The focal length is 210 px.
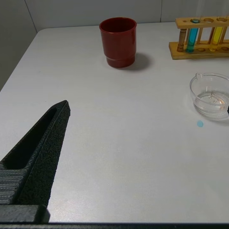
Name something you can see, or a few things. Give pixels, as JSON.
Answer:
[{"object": "dish", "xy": [195, 92]}]

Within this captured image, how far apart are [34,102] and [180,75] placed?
12.40 inches

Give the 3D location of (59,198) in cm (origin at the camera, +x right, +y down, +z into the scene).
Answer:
(-7.6, 11.5, 29.1)

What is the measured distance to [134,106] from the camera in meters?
0.394

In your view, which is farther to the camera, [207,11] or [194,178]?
[207,11]

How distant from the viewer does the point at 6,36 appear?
0.715 m

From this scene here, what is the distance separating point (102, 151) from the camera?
0.333 m

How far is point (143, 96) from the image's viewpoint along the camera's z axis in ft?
1.344

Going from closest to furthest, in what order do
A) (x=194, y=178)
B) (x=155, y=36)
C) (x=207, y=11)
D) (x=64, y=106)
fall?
(x=64, y=106), (x=194, y=178), (x=155, y=36), (x=207, y=11)

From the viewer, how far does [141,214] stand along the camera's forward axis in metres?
0.264

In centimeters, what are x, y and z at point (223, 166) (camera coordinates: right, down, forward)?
(16.3, 7.8, 29.3)

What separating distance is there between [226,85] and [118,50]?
23.4 cm

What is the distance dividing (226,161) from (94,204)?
0.203 m

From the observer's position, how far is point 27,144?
0.090 metres

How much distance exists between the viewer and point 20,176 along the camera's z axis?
7.6 centimetres

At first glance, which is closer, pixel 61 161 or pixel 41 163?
pixel 41 163

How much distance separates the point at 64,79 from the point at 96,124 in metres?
0.159

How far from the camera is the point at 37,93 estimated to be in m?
0.447
